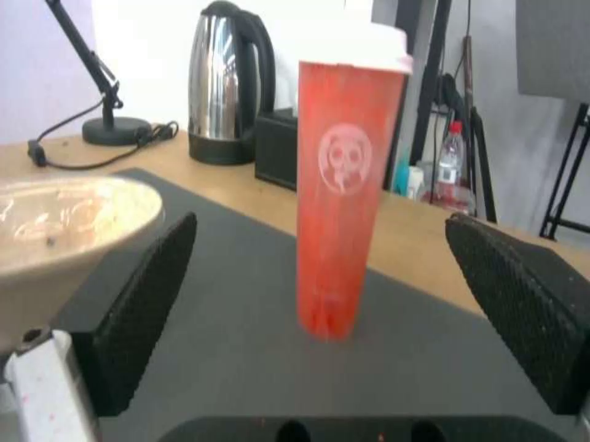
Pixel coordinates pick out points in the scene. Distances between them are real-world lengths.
<question>What's the length of the vector from the point at x=294, y=84 to the point at x=309, y=191?</question>
<answer>About 475 millimetres</answer>
<question>As seen in the photo, which lies farther from the camera: the point at x=294, y=84 or the point at x=41, y=66?</question>
<answer>The point at x=41, y=66</answer>
<question>Is the point at x=490, y=129 at less than 5400 millimetres from the camera?</question>
<answer>Yep</answer>
<question>Tell me the distance from the viewpoint to the point at x=249, y=134.</question>
<answer>About 625 millimetres</answer>
<question>distance from camera to the point at x=71, y=51?</question>
<answer>About 930 millimetres</answer>
<question>From where this photo was taken, how far away is the point at x=496, y=356?</question>
<answer>About 269 millimetres</answer>
<question>From where this photo was taken, how far away is the point at x=309, y=191?</question>
<answer>About 227 millimetres</answer>
